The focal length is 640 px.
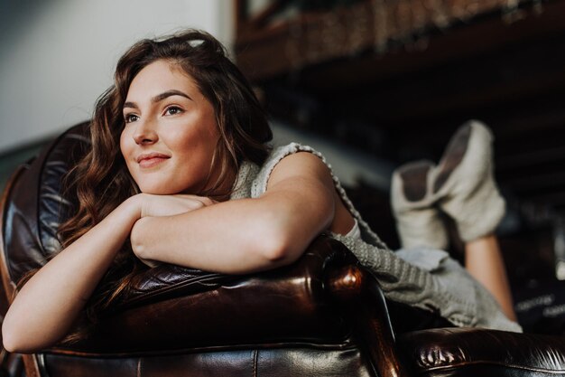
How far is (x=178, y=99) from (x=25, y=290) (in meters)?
0.44

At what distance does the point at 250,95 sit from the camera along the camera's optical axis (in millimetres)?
1383

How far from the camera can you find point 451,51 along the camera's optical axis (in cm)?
407

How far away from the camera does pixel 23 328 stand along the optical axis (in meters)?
1.04

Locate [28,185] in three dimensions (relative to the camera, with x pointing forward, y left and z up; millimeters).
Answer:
(1435, 566, 6)

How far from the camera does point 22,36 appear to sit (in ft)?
14.9

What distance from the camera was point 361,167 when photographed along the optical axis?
17.3ft

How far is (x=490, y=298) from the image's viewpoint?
5.47 ft

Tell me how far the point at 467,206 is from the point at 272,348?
121 centimetres

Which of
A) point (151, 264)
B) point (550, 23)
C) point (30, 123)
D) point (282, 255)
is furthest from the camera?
point (30, 123)

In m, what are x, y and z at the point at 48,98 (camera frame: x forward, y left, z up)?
(4.41, 1.60, 0.61)

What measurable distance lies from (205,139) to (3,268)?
20.4 inches

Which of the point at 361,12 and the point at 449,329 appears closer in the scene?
the point at 449,329

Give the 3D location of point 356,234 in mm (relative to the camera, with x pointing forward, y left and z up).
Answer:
(1270, -145, -91)

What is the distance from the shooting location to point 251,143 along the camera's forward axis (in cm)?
131

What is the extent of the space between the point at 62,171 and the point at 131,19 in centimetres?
299

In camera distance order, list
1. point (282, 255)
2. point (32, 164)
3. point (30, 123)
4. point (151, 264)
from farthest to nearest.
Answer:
point (30, 123) > point (32, 164) > point (151, 264) > point (282, 255)

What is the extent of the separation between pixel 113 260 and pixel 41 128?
3585mm

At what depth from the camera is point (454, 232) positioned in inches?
83.0

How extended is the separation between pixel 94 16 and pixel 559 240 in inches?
195

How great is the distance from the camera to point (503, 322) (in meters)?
1.57

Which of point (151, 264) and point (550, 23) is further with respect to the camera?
point (550, 23)
